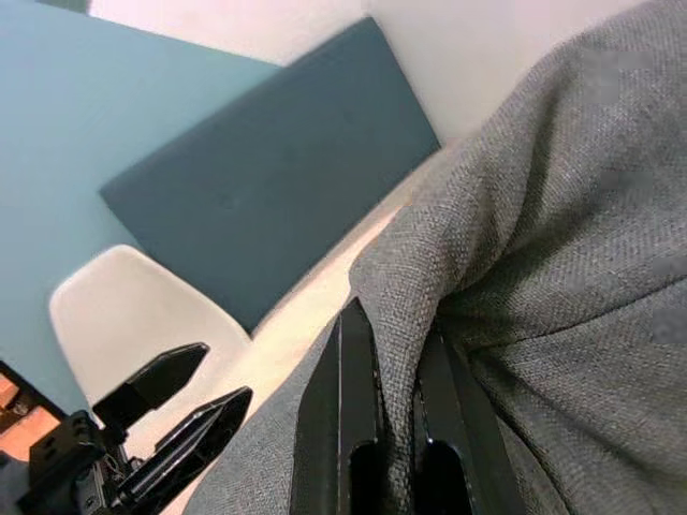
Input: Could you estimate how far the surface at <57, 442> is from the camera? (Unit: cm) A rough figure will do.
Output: 23
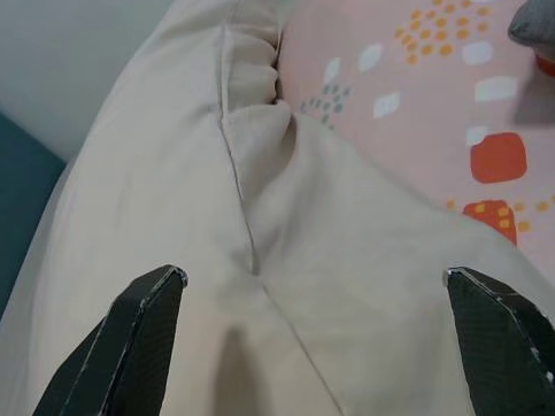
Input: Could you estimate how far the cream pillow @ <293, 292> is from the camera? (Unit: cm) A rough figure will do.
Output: 16
